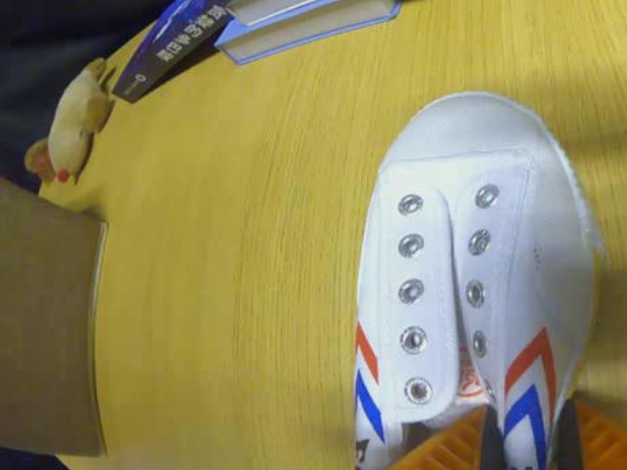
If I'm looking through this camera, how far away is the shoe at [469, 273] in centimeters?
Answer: About 13.4 cm from the camera.
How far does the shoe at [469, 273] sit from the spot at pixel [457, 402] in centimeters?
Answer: About 5.0 cm.
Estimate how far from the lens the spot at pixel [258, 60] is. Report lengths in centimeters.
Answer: Roughly 36.6 cm from the viewpoint.
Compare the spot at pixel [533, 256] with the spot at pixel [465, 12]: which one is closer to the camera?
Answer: That's the spot at pixel [533, 256].
